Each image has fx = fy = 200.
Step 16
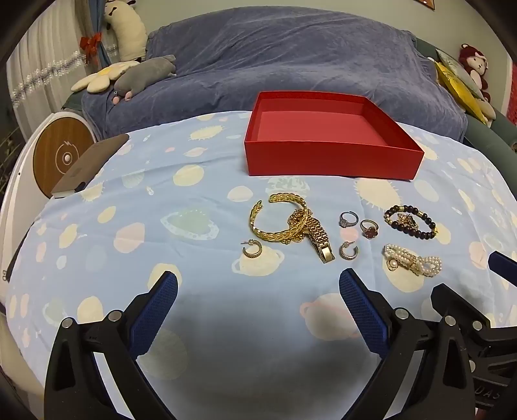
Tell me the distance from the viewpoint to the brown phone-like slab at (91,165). 31.3 cm.
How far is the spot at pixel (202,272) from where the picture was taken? 16.9 cm.
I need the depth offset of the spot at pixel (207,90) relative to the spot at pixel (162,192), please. 48.1 cm.
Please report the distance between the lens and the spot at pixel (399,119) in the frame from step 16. 67.7 cm.
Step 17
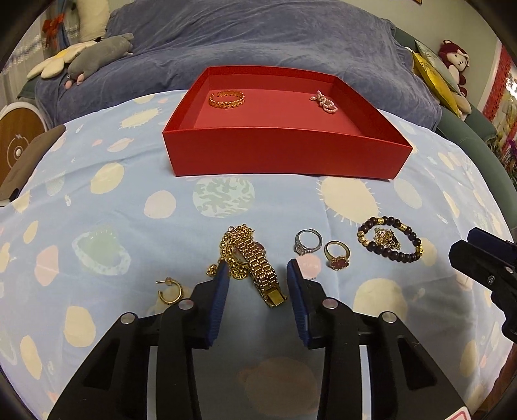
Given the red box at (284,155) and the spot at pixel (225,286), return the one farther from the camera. The red box at (284,155).
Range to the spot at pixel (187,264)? 12.9 cm.
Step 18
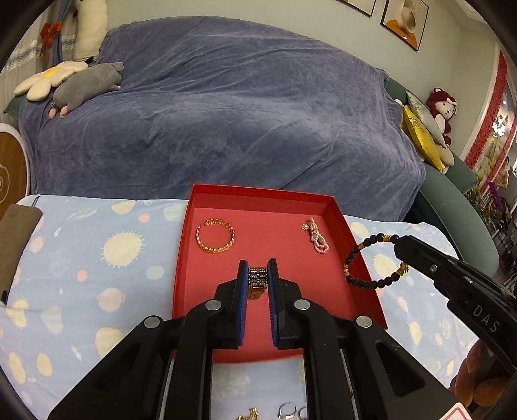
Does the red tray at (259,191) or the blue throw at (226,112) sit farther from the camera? The blue throw.
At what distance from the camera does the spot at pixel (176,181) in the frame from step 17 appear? 17.1 cm.
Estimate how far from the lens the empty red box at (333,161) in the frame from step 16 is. 22.4 cm.
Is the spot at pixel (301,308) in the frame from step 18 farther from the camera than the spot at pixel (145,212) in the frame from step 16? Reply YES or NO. NO.
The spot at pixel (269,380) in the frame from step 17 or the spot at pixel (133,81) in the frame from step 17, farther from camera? The spot at pixel (133,81) in the frame from step 17.
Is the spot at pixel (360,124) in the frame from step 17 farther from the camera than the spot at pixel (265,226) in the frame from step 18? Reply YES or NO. NO.
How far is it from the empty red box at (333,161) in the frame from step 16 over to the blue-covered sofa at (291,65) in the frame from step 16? 96.7 cm.
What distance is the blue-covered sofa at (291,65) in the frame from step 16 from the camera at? 83.4 cm.
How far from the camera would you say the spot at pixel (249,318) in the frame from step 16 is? 14.0 cm.
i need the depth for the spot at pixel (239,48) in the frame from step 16 86.9 cm.
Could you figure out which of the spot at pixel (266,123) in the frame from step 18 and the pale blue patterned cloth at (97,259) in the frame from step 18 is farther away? The spot at pixel (266,123) in the frame from step 18.
